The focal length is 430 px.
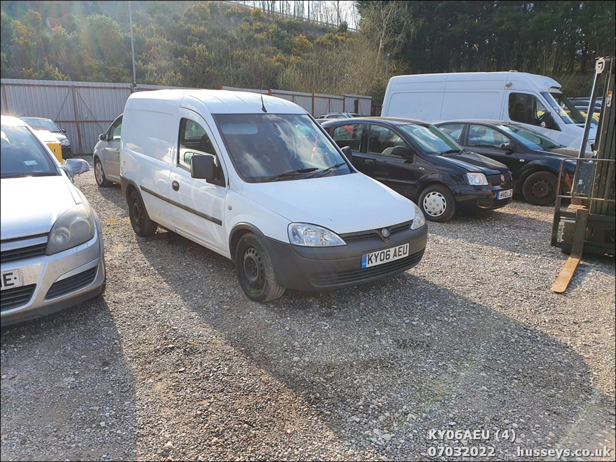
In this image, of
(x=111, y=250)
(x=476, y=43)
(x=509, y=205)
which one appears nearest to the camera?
(x=476, y=43)

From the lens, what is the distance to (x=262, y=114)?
460cm

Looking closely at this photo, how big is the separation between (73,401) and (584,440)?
9.10ft

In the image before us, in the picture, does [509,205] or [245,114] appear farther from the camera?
[509,205]

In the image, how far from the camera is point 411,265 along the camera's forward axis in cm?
403

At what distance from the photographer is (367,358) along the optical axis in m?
3.15

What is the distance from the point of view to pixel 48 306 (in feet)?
9.56

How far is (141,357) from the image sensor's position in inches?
121

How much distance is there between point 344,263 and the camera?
138 inches

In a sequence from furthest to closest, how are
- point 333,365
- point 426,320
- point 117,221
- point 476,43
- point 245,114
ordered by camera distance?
point 117,221 → point 245,114 → point 426,320 → point 333,365 → point 476,43

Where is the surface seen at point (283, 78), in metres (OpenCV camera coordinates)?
(-1.30, -8.17, 23.14)

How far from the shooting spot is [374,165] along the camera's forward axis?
7430 millimetres

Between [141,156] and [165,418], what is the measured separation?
3.81 m

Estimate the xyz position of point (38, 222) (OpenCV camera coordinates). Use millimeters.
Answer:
(-1693, -56, 2713)

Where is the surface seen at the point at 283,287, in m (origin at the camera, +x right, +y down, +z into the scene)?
(-0.22, 0.49, 3.76)

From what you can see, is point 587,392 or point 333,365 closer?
point 587,392

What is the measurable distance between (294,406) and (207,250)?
318 cm

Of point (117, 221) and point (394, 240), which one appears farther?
point (117, 221)

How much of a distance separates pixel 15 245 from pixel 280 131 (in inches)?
106

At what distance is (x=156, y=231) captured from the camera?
5906 mm

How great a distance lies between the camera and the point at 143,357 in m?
3.07

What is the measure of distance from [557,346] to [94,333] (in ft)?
11.3

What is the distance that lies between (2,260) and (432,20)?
292 centimetres
